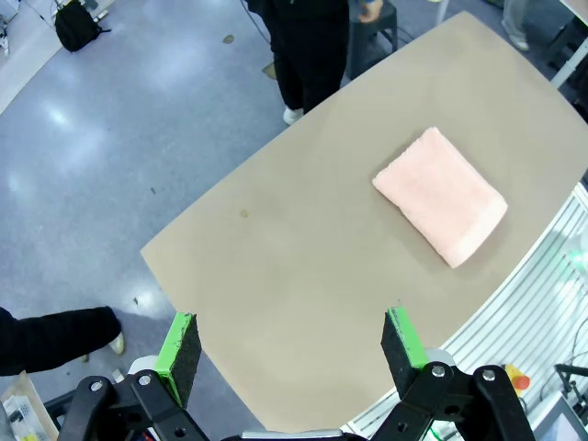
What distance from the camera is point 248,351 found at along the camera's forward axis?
2.205ft

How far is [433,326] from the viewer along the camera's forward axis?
638 millimetres

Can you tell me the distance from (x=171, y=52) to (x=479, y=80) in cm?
204.1

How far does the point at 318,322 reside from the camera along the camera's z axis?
2.198 ft

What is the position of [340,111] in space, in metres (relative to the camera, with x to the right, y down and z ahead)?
(0.114, -0.277, 0.773)

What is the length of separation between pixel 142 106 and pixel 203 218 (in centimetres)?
161.2

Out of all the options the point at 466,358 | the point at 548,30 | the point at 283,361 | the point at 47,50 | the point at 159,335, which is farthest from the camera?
the point at 47,50

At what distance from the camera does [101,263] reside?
5.694 ft

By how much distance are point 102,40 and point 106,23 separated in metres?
0.253

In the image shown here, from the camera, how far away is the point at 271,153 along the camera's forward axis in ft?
2.515

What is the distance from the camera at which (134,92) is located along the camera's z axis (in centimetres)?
198.0

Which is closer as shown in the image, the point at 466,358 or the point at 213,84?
the point at 466,358

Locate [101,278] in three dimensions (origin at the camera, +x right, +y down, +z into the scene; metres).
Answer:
(-1.124, 0.312, 1.716)

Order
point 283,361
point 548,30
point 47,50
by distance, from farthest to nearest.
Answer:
point 47,50 → point 548,30 → point 283,361

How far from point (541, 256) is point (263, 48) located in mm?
1918

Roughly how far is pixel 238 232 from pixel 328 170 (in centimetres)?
24.5

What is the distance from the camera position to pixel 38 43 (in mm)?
2050

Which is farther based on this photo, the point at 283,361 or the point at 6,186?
the point at 6,186

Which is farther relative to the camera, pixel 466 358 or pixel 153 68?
pixel 153 68

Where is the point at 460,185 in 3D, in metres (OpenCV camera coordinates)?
(0.356, -0.086, 0.645)

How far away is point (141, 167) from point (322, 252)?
60.37 inches

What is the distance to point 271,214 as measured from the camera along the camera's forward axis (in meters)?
0.733

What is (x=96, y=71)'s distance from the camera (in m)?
2.102
